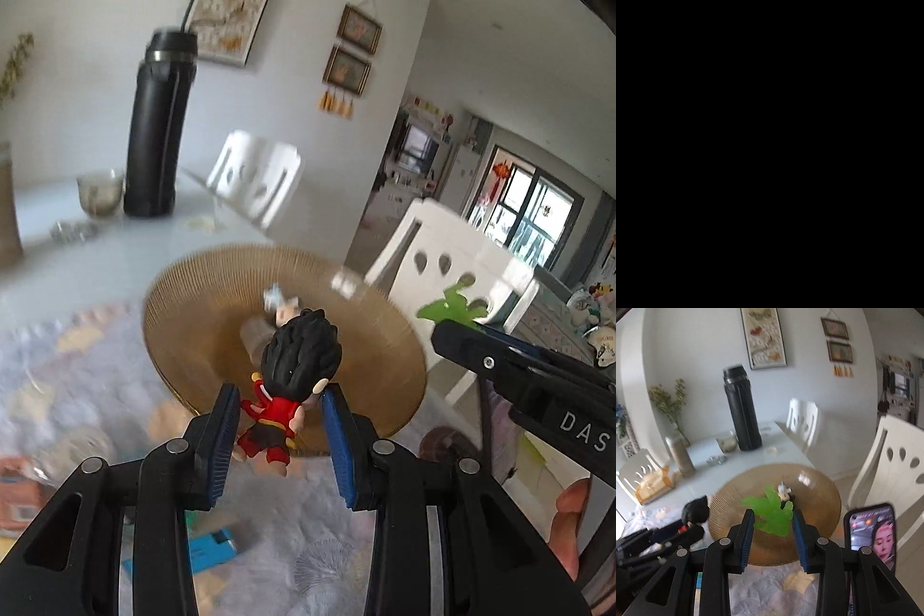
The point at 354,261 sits two hundred eighty-five centimetres from the camera.
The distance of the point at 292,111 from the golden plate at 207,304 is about one hundred five centimetres.
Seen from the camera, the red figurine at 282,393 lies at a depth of ten centimetres.
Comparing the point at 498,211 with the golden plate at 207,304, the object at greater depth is the point at 498,211.
